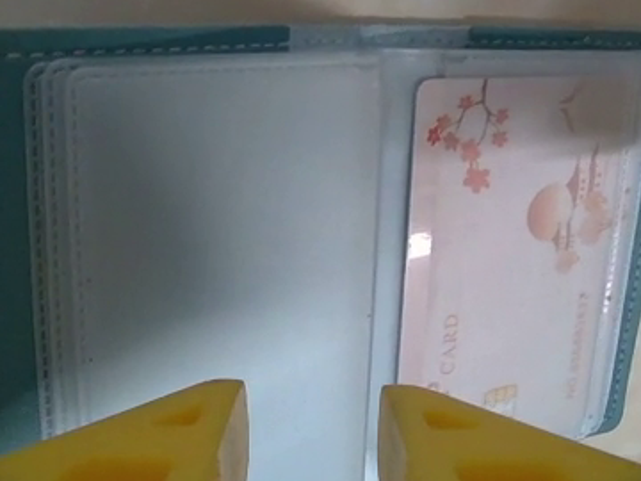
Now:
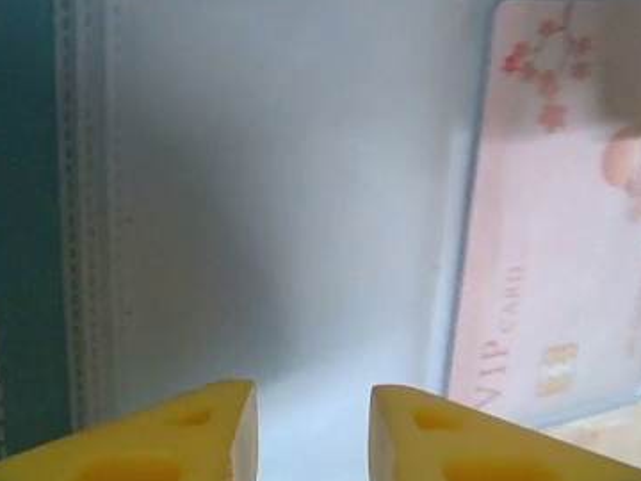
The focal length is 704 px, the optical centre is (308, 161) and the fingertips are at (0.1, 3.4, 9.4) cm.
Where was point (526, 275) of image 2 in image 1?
[461, 322]
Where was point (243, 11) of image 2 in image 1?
[185, 105]
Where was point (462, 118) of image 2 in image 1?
[392, 183]
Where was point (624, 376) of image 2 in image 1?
[566, 415]
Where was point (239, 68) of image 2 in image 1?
[189, 147]
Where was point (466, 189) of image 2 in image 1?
[400, 246]
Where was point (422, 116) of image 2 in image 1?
[356, 183]
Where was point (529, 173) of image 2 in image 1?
[458, 230]
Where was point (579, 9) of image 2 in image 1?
[494, 85]
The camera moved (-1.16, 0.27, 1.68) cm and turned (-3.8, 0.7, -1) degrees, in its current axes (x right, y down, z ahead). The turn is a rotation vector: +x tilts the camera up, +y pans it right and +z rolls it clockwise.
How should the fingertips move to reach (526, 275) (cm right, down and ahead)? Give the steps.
In image 1: (461, 322)
Lens distortion: small
With the camera's turn undone = (461, 322) rotated by (3.8, -0.7, 1) degrees = (448, 276)
Disparity in x = 448 − 526 = -78 px
Pixels from centre = 448 − 308 = 140 px
Depth = (focal length × move right − pixels from centre × move ahead) / disparity = (704 × (-1.16) − 140 × 1.68) / (-78) = (-816.64 − 235.2) / (-78) = -1051.84 / (-78) = 13.5 cm
Right of the camera = (x − centre x) × depth / focal length = (526 − 308) × 13.5 / 704 = 4.2 cm
Down from the camera = (y − centre y) × depth / focal length = (275 − 161) × 13.5 / 704 = 2.2 cm
From the fingertips = (right, down, depth) − fingertips = (4.2, 2.2, 13.5) − (0.1, 3.4, 9.4) = (4.1, -1.2, 4.1) cm
If I closed now, would that point be between the fingertips? no
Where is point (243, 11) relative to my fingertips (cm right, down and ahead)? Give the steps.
In image 1: (185, 105)
Lens distortion: small
With the camera's turn undone = (185, 105) rotated by (3.8, -0.7, 1) degrees = (177, 55)
Disparity in x = 177 − 243 = -66 px
Pixels from centre = 177 − 308 = -131 px
Depth = (focal length × move right − pixels from centre × move ahead) / disparity = (704 × (-1.16) − (-131) × 1.68) / (-66) = (-816.64 − (-220.08)) / (-66) = -596.56 / (-66) = 9.0 cm
Right of the camera = (x − centre x) × depth / focal length = (243 − 308) × 9.0 / 704 = -0.8 cm
Down from the camera = (y − centre y) × depth / focal length = (11 − 161) × 9.0 / 704 = -1.9 cm
From the fingertips = (right, down, depth) − fingertips = (-0.8, -1.9, 9.0) − (0.1, 3.4, 9.4) = (-0.9, -5.3, -0.4) cm
If I closed now, would that point be between the fingertips? no
